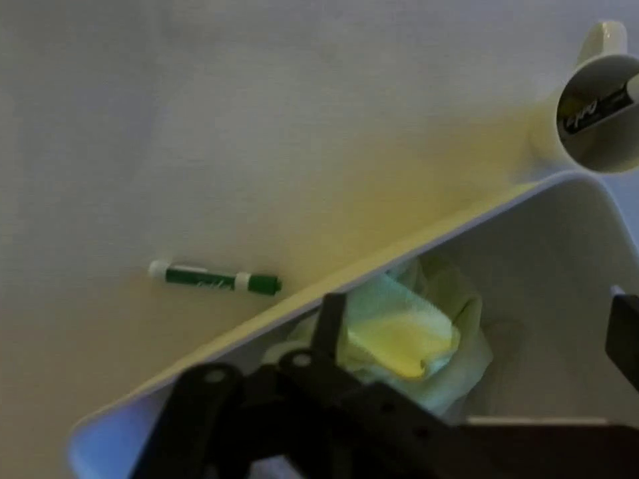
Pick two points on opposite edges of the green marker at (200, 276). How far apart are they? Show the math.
Real span ≈ 13.0 cm
Edges: (147, 270), (281, 286)
Span in the image = √((281 - 147)² + (286 - 270)²) = 135 px
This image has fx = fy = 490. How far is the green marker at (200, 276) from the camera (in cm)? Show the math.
Depth = focal length · real span / span in the image = 490 · 13.0 / 135 = 47.2 cm
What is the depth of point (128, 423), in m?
0.319
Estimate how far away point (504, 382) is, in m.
0.467
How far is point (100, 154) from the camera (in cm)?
45.5
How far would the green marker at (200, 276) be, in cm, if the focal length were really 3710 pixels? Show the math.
Depth = focal length · real span / span in the image = 3710 · 13.0 / 135 = 357.3 cm
